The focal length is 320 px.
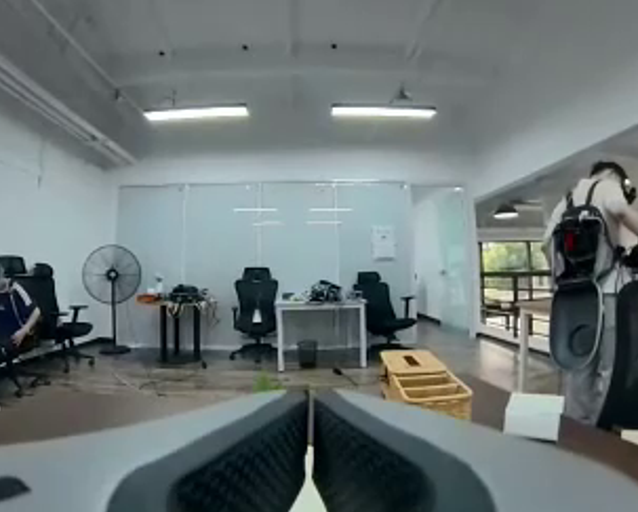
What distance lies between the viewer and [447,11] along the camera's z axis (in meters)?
2.665

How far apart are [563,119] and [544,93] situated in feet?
1.380

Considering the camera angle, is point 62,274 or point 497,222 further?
point 497,222

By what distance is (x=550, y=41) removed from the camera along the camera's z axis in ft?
8.184

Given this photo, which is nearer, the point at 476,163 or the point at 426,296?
the point at 476,163

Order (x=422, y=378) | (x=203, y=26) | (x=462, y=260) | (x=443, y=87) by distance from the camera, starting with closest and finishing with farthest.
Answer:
(x=422, y=378) < (x=203, y=26) < (x=443, y=87) < (x=462, y=260)

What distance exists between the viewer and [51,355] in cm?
303.2

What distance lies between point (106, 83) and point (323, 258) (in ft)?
12.159

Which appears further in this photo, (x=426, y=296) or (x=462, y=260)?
(x=426, y=296)

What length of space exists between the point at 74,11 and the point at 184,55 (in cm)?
138.3

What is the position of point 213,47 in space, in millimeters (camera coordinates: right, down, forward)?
(-1265, -2500, 3247)

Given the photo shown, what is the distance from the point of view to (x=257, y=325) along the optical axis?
3727 millimetres

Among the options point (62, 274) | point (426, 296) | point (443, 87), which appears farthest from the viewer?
point (426, 296)

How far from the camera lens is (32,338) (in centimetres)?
233.7

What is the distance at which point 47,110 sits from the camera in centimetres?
246.1

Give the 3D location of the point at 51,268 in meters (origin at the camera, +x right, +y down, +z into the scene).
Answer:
(-3.104, 0.188, 3.031)

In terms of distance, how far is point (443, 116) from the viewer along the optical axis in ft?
15.074

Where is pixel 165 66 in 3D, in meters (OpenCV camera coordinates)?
(-1.908, -2.337, 3.301)

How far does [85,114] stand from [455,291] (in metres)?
5.934

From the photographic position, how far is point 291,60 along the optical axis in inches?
133.49

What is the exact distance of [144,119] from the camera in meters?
4.130

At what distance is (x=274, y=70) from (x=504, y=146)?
3.069 meters

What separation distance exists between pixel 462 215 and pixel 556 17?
2961mm
